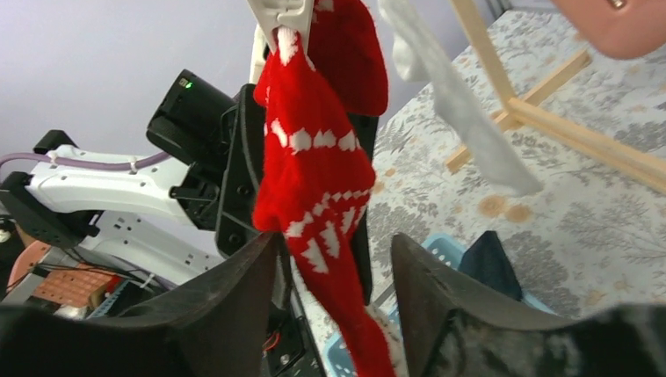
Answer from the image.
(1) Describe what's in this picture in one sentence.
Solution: A wrist camera view shows a red and white patterned knit item hanging in front of a black and white robot arm, with a wooden rack and a light blue container on a speckled floor behind.
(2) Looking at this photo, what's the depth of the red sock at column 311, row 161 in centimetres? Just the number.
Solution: 12.7
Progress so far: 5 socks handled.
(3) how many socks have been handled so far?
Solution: 5 socks
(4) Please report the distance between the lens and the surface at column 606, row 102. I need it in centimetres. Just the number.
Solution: 51.8
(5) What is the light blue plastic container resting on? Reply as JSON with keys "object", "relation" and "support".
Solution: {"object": "light blue plastic container", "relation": "on", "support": "floor"}
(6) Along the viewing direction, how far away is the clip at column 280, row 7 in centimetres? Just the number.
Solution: 13.1
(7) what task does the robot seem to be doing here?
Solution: hanging up or taking down laundry
